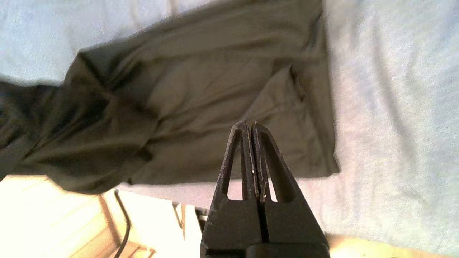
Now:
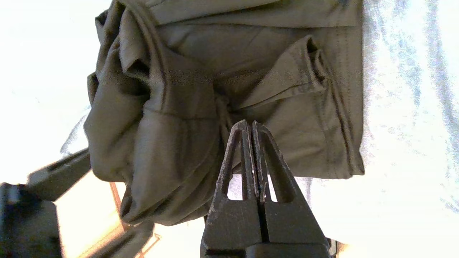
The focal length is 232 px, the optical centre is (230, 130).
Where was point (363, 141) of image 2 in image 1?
[336, 147]
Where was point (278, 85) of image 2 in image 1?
[266, 105]
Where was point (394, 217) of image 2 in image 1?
[367, 206]
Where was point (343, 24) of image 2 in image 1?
[314, 56]
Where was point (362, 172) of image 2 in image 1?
[338, 172]
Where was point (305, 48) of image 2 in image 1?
[288, 73]
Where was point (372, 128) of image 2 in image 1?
[341, 137]
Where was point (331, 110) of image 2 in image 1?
[310, 123]
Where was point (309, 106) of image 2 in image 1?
[292, 121]
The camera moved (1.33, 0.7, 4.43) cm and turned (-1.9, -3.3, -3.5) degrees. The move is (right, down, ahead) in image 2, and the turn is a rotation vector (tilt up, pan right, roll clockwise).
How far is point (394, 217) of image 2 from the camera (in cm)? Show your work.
In image 1: (367, 206)
Lens distortion: small
With the camera's turn undone = (367, 206) rotated by (1.9, 3.3, 3.5) degrees = (379, 209)
Disparity in x = 379 - 394 = -15 px
Pixels from centre = 379 - 230 = 149 px
Depth = (focal length * move right - pixels from centre * move ahead) / disparity = (232 * 1.33 - 149 * 4.43) / (-15) = (308.56 - 660.07) / (-15) = -351.51 / (-15) = 23.4 cm
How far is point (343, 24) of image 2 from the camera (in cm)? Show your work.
In image 1: (314, 56)
Lens distortion: small
With the camera's turn undone = (314, 56) rotated by (1.9, 3.3, 3.5) degrees = (335, 51)
Disparity in y = 51 - 24 = 27 px
Pixels from centre = 51 - 130 = -79 px
Depth = (focal length * move down - pixels from centre * move ahead) / disparity = (232 * 0.7 - (-79) * 4.43) / 27 = (162.4 - (-349.97)) / 27 = 512.37 / 27 = 19.0 cm
